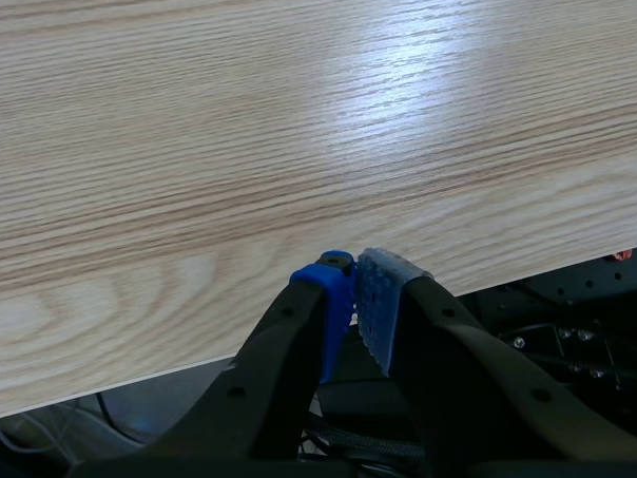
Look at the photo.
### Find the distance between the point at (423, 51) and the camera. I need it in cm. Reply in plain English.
From the lens, the point at (423, 51) is about 15.7 centimeters away.

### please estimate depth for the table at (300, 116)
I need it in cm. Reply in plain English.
Looking through the camera, the table at (300, 116) is about 14.8 centimeters away.

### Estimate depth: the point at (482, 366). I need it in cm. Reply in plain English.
In this image, the depth of the point at (482, 366) is roughly 7.3 centimeters.

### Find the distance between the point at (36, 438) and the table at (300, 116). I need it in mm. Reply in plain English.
The distance separating the point at (36, 438) and the table at (300, 116) is roughly 894 millimeters.

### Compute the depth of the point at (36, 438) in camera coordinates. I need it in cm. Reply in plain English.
Looking through the camera, the point at (36, 438) is about 75.2 centimeters away.

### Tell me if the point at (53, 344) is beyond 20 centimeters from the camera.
No.

